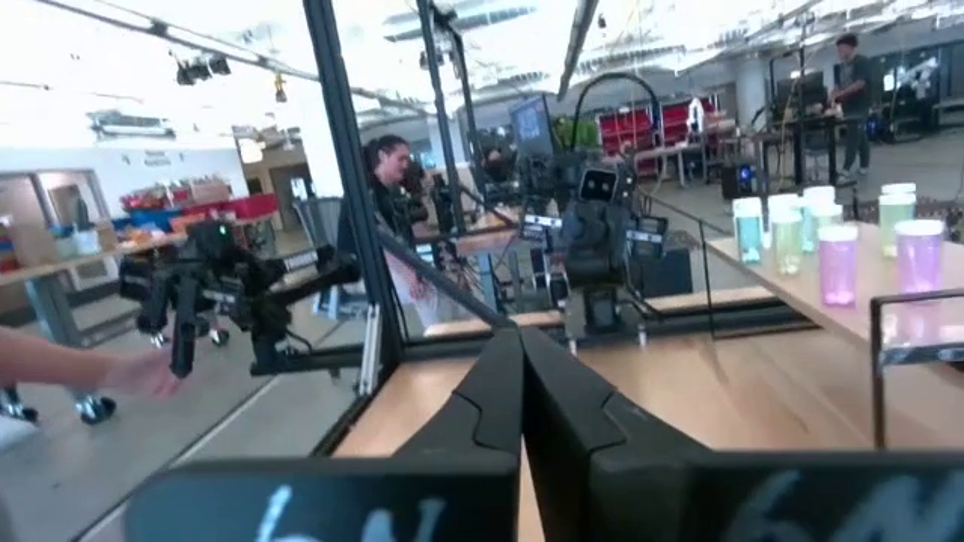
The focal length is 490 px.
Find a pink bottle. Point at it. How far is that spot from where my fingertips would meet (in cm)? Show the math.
Where the fingertips would meet: at (526, 350), depth ~ 10.9 cm
Pink bottle: at (838, 235), depth ~ 38.2 cm
Ahead = object depth - fingertip depth = 38.2 - 10.9 = 27.3 cm
Right of the fingertips ~ 27.5 cm
Down from the fingertips ~ -4.4 cm
Distance = sqrt(ahead**2 + right**2 + down**2) = sqrt(27.3**2 + 27.5**2 + (-4.4)**2) = 39.0 cm
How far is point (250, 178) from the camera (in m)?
4.406
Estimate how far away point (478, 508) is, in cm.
3.4
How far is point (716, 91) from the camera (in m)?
4.419
